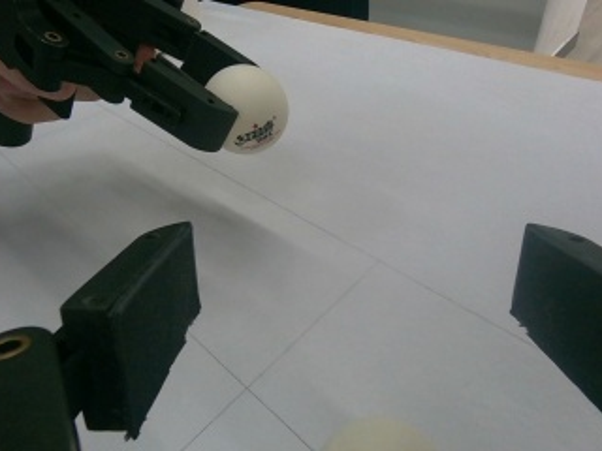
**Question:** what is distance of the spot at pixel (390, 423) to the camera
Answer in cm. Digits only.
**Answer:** 12.7

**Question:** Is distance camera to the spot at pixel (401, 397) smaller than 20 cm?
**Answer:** yes

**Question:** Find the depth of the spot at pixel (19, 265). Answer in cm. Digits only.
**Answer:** 23.1

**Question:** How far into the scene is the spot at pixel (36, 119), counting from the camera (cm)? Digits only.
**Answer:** 21.5

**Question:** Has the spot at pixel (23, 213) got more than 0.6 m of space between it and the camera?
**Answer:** no

